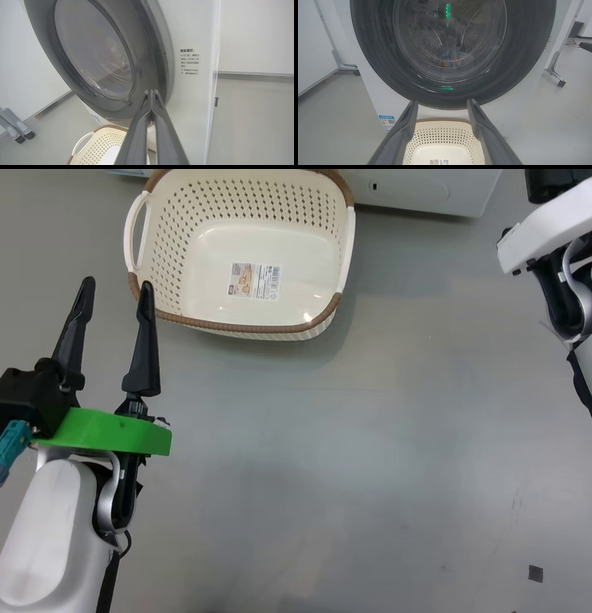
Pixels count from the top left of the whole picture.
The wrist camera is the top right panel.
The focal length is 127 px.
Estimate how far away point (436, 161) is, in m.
0.49
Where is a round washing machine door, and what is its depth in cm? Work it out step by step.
Position in the image: (377, 54)
Edge pixels: (361, 49), (543, 49)
Span in the image = 543 - 361 = 182 px
True span ≈ 43.9 cm
Distance = focal length × true span / span in the image = 127 × 43.9 / 182 = 30.6 cm
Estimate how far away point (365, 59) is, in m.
0.37
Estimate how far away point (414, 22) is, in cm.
34.5
